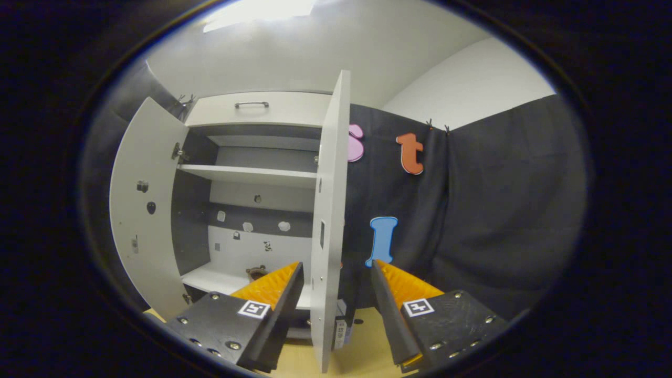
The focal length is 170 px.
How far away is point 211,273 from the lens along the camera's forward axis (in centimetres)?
46.4

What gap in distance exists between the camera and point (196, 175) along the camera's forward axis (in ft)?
1.58

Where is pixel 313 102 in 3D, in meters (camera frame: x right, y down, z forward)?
(-0.074, -0.327, 0.460)

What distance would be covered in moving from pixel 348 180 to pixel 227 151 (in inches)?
23.54

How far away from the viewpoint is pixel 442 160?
2.956 feet

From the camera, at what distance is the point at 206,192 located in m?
0.57

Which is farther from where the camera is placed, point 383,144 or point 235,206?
point 383,144

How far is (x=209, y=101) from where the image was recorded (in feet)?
1.26

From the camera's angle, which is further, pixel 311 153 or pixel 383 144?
pixel 383 144

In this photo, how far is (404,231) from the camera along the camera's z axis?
837mm

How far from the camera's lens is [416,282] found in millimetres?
98

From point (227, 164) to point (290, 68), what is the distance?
1.72m

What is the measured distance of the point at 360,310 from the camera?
2.575 feet

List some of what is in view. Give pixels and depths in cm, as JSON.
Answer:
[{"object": "bottom shelf", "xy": [209, 275], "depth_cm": 44.0}, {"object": "handle", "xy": [252, 105], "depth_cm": 41.6}]

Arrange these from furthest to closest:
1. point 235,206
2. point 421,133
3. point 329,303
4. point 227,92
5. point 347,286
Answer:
point 421,133
point 347,286
point 235,206
point 227,92
point 329,303

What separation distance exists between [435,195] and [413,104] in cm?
145.9

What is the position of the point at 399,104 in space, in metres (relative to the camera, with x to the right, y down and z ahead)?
(0.857, -1.380, 1.901)

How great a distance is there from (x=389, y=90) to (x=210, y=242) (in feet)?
9.04
